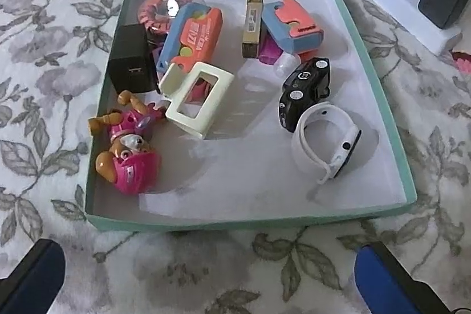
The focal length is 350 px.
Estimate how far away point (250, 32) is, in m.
0.311
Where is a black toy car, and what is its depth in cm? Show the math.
Position in the image: (305, 92)
Edge pixels: (288, 76), (316, 104)
Span in the image = √((316 − 288)² + (104 − 76)²) = 40 px
Real span ≈ 3.2 cm
Distance = focal length × real span / span in the image = 350 × 3.2 / 40 = 28.0 cm
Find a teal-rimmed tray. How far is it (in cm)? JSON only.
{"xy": [372, 83], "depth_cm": 27.8}
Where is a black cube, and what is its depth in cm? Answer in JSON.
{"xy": [133, 67], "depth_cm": 27.8}
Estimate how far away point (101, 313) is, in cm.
20.5
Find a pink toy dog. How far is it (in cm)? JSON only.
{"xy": [130, 157], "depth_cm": 22.3}
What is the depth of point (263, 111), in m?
0.287
